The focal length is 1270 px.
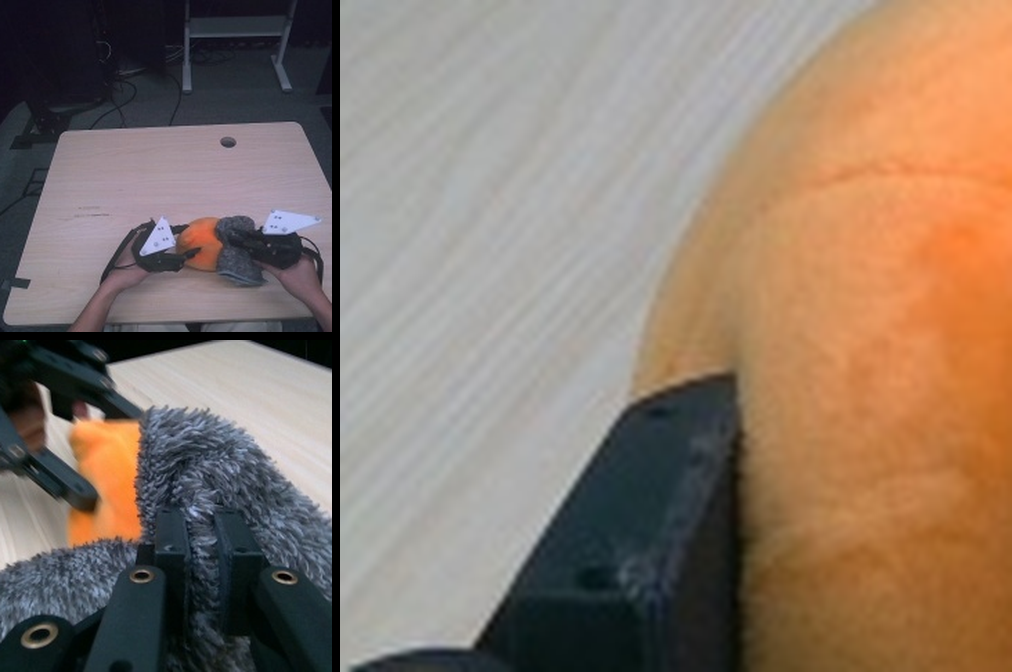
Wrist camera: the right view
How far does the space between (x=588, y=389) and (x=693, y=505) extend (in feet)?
0.629

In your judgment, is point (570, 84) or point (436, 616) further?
point (570, 84)

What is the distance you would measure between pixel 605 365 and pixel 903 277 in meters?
0.194

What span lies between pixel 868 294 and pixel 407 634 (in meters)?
0.172

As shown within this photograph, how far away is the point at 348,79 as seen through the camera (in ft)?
1.370

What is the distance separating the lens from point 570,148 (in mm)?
349

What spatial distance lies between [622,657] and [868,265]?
0.031 metres

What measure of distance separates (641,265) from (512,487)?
6.7 centimetres

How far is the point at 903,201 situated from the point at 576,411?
0.187 meters

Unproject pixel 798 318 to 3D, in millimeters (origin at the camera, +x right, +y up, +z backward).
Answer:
(9, 1, -89)

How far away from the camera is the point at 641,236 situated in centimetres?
30.8

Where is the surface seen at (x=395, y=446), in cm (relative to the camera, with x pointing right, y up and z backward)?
(-5.6, -2.3, -27.7)

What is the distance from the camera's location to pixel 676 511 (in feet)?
0.265

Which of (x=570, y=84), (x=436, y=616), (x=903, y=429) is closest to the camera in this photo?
(x=903, y=429)

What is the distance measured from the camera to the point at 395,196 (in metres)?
0.356

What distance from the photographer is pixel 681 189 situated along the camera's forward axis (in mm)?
319

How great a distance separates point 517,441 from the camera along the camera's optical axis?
0.266 m

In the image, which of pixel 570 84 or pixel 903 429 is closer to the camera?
pixel 903 429

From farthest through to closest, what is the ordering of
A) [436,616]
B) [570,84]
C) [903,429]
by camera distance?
[570,84], [436,616], [903,429]

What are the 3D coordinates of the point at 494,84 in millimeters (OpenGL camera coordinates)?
(-50, 72, -389)

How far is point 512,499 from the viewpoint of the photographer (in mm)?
254

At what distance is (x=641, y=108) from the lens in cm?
35.4
